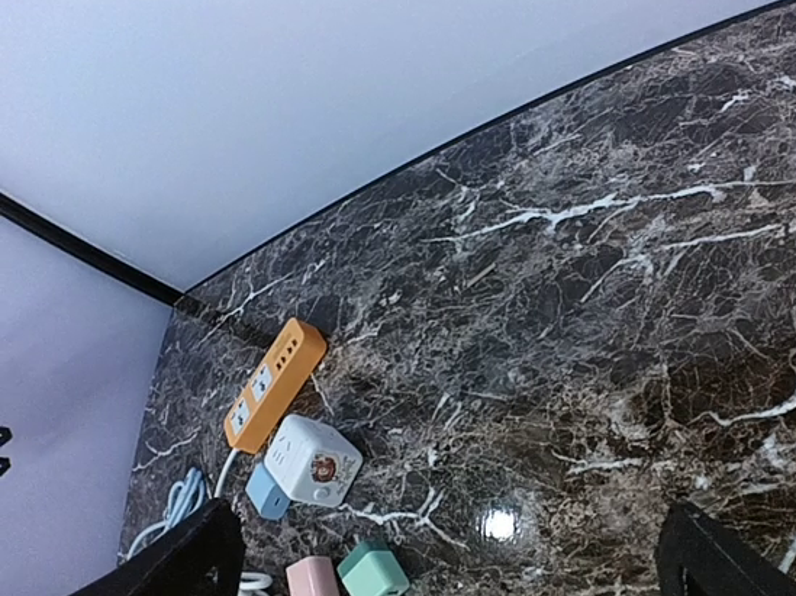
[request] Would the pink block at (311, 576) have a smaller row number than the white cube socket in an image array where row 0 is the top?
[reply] no
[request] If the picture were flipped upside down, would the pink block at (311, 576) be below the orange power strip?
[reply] no
